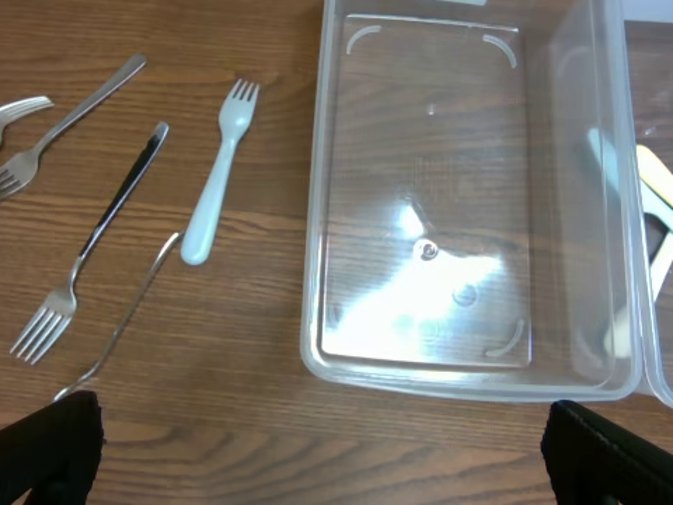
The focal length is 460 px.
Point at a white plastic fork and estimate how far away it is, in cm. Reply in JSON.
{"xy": [234, 118], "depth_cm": 36.6}
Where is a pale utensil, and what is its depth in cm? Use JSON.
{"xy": [13, 111], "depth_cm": 36.1}
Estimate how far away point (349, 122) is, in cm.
37.5
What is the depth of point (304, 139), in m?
0.371
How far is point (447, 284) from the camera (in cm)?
34.9
